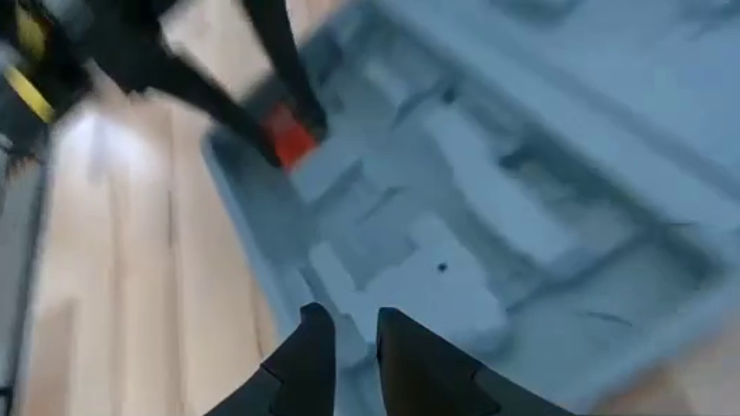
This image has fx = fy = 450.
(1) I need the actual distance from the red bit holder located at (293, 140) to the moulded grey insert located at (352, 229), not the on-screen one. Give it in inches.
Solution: About 2.3 inches.
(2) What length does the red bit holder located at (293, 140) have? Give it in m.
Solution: About 0.025 meters.
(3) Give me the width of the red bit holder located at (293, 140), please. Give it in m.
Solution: About 0.017 meters.
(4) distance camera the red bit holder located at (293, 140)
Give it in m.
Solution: About 0.218 meters.
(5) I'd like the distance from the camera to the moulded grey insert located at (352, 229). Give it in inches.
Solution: About 7.4 inches.
